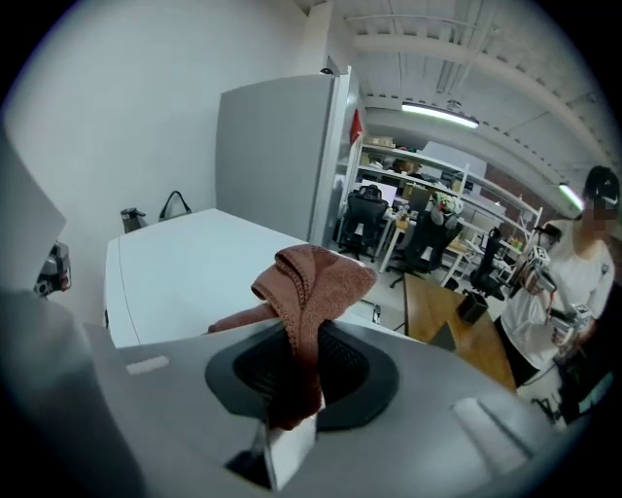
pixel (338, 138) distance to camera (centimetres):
38.9
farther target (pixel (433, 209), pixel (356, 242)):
pixel (356, 242)
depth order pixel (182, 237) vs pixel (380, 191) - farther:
pixel (380, 191)
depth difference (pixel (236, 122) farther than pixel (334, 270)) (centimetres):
34.9
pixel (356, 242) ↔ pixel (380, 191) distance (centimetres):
78.0
